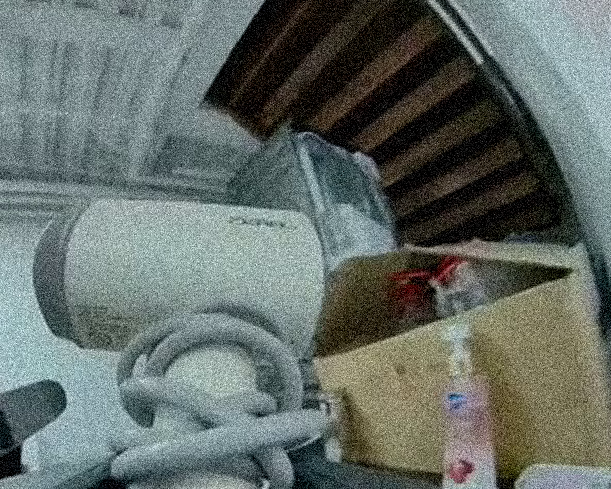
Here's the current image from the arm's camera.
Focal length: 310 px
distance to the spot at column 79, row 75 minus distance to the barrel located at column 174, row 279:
4.6 feet
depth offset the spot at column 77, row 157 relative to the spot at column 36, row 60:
2.6 feet
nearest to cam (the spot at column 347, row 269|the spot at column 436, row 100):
the spot at column 347, row 269
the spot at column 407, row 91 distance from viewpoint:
6.0 feet
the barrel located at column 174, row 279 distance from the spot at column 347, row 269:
2.1 feet
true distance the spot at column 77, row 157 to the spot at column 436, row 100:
8.2 feet
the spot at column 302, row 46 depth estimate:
5.6 feet
